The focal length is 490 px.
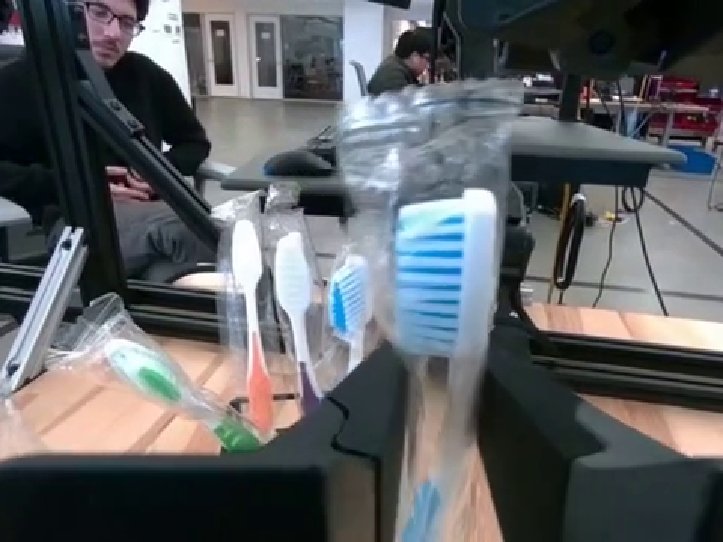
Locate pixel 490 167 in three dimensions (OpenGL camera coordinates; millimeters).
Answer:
(27, 22, -101)

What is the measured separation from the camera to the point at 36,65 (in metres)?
0.416

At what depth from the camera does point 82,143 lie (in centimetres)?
44.1

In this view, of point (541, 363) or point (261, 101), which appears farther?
point (261, 101)

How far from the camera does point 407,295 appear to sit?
9.5cm

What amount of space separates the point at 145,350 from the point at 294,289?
5.6 cm

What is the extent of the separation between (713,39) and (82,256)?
1.653ft

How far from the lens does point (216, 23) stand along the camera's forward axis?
4410mm

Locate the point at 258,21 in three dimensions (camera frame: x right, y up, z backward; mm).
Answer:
(-912, 2224, -4404)

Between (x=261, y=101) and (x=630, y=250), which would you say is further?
(x=261, y=101)

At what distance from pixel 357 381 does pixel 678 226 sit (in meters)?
4.437

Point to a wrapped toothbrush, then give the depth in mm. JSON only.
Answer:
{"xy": [440, 286], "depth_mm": 91}

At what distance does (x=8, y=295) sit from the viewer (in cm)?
54.5

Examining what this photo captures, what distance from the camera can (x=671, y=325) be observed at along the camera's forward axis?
533 mm

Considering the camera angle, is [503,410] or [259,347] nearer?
[503,410]

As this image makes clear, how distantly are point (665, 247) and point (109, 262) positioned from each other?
3640 millimetres

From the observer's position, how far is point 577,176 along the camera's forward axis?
0.813 m

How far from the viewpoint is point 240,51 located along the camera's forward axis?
14.691ft
